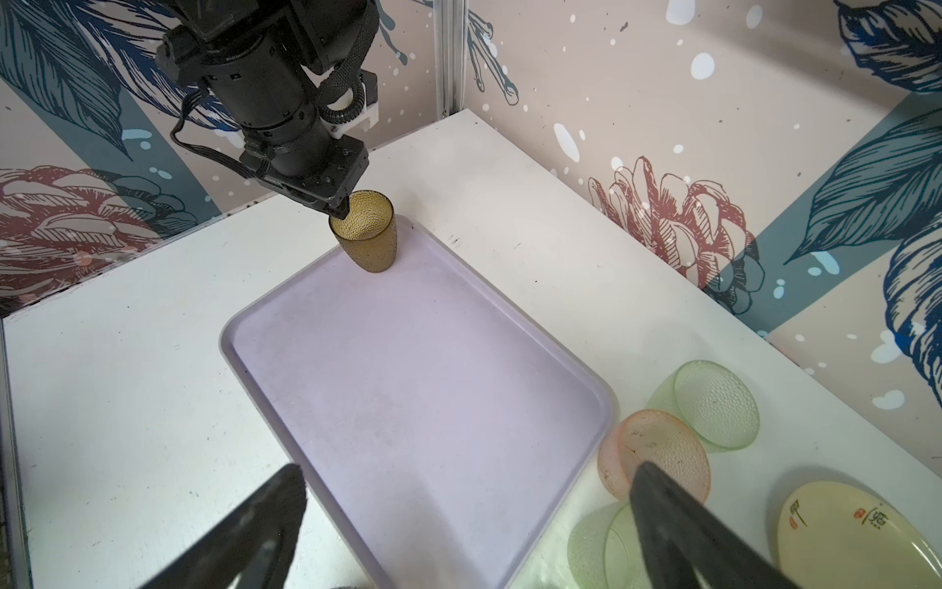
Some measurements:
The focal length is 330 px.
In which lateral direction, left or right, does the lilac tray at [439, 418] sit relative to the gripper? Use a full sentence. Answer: To bring the tool in line with the lilac tray, nudge it left.
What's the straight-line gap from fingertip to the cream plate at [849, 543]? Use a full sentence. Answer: The gap between the jaw tips and the cream plate is about 442 mm.
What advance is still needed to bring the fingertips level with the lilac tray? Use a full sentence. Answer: Moving straight along its axis, the tool tip reaches the level of the lilac tray after 191 mm.
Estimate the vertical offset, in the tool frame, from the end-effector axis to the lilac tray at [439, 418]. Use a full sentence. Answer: The gripper's vertical error to the lilac tray at [439, 418], expressed in its own frame, is 182 mm down.
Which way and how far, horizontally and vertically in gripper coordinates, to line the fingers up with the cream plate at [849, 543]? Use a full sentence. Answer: The in-plane displacement from the gripper axis to the cream plate at [849, 543] amounts to 351 mm to the right and 246 mm down.
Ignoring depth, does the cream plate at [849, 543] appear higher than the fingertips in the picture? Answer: No.
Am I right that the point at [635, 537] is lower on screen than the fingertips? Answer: Yes.
